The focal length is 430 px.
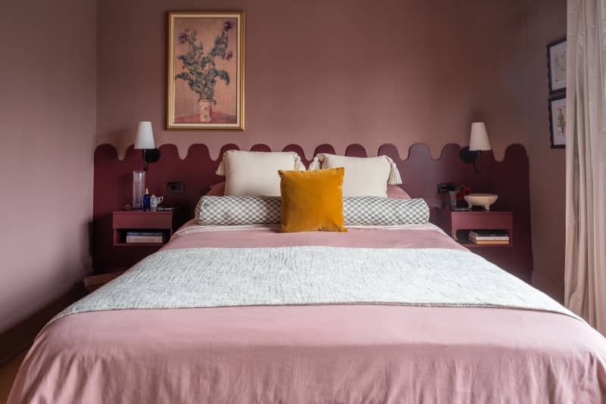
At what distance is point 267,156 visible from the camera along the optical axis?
9.73ft

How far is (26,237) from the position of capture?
253cm

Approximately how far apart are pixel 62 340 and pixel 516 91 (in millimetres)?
3459

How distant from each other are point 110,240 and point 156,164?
28.0 inches

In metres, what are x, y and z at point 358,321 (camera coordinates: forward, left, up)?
(1.12, -0.15, -0.31)

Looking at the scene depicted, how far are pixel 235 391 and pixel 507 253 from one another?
9.62ft

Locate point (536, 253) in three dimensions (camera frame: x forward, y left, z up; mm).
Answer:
(3322, -1816, -397)

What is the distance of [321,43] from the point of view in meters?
3.39

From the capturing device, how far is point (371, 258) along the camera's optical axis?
178cm

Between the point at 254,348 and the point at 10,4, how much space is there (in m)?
2.39

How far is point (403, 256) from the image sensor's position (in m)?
1.81

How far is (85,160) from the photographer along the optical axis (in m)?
3.27

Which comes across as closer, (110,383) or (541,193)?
(110,383)

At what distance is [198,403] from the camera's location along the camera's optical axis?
1.01m

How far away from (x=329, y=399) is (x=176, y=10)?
328cm

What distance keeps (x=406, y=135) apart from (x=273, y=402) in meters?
2.74

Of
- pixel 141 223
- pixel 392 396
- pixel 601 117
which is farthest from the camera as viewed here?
pixel 141 223

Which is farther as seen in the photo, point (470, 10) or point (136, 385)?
point (470, 10)

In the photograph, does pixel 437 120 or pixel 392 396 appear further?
pixel 437 120

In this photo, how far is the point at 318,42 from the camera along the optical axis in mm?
3391

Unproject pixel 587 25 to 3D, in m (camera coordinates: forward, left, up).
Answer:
(2.47, -1.64, 1.02)

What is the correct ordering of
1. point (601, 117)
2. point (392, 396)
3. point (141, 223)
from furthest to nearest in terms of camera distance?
point (141, 223) → point (601, 117) → point (392, 396)

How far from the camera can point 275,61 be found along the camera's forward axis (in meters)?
3.39
